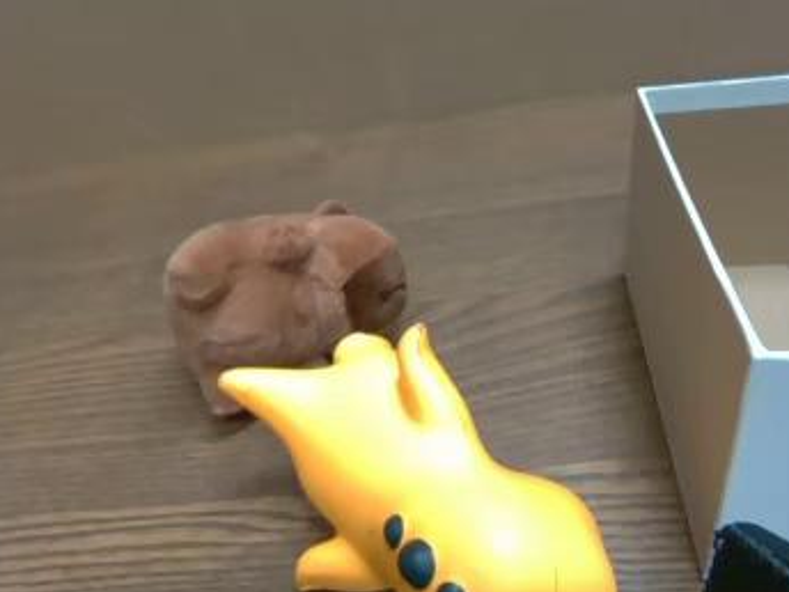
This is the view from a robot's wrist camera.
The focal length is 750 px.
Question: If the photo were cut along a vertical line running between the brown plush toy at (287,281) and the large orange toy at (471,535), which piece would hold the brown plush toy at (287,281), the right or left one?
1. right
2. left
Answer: 2. left

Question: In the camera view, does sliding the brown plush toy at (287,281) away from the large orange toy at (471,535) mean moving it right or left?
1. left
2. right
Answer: 1. left

